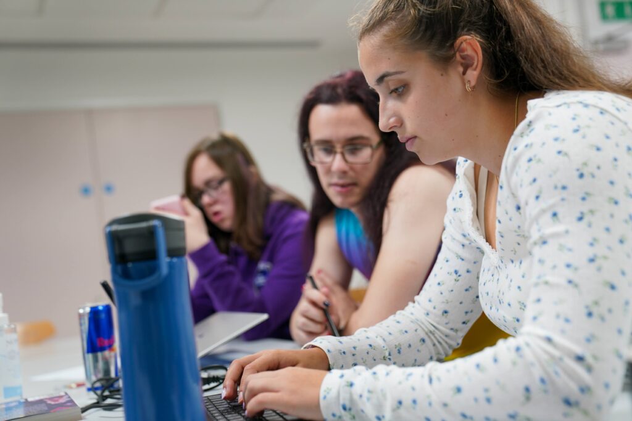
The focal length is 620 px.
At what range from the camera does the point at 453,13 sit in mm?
861

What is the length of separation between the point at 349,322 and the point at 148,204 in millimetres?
3062

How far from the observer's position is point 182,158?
14.0 feet

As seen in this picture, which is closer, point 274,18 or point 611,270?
point 611,270

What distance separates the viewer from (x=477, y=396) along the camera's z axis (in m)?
0.64

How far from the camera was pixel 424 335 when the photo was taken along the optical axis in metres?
1.04

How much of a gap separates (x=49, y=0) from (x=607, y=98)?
123 inches

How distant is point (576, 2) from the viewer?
2.90 metres

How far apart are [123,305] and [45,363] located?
3.95 feet

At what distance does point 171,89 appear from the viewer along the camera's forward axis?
4332 mm

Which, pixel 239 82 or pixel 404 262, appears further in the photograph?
pixel 239 82

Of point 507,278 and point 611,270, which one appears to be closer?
point 611,270

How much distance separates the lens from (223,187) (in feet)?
6.89

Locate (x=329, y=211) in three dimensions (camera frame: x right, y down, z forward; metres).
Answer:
(0.04, 0.00, 1.72)

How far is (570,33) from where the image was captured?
0.91 m

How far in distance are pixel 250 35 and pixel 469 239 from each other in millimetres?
3503

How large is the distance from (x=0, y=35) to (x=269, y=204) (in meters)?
2.51

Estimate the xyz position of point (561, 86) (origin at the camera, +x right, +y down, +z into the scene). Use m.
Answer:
(0.33, -0.17, 0.83)

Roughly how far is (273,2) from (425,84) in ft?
9.53

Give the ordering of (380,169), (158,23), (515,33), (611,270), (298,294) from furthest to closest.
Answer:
(158,23), (298,294), (380,169), (515,33), (611,270)

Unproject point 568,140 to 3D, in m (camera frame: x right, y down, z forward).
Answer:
(0.28, -0.08, 0.68)

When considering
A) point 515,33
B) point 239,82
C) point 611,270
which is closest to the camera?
point 611,270

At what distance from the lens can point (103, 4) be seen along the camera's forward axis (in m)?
3.30
